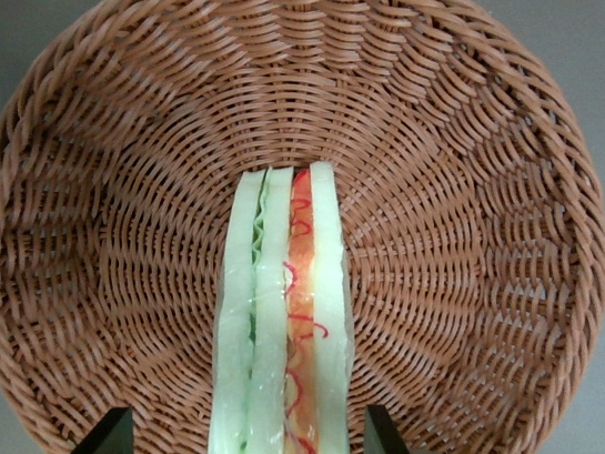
**Question:** Give me the range from the camera to the point at <502, 325>. Use inches.
**Answer:** 8.9 in

**Question:** What's the as-the-crow-flies distance from the point at <328, 34> to the basket at <472, 198> in inches?
**Answer:** 4.4 in

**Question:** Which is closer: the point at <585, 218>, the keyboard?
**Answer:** I'd need a view that shows the keyboard, and this one doesn't.

